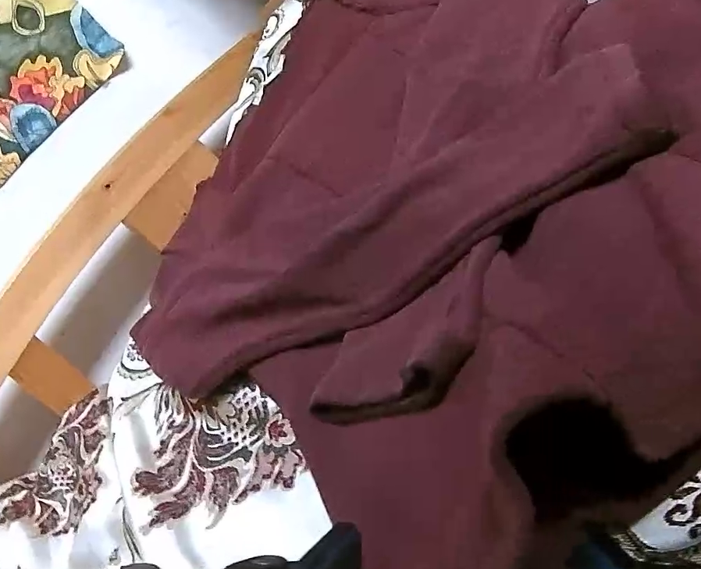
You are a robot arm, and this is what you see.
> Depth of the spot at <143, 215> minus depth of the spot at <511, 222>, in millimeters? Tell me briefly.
Around 314 mm, I think.
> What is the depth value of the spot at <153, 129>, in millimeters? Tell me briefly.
Its depth is about 585 mm.
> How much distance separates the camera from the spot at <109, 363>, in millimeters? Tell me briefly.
I'd estimate 550 mm.
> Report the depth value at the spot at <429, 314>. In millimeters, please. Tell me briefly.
The spot at <429, 314> sits about 267 mm away.
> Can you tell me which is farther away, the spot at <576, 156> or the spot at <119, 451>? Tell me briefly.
That would be the spot at <119, 451>.
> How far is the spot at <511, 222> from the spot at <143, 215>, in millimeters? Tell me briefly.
I get 427 mm.
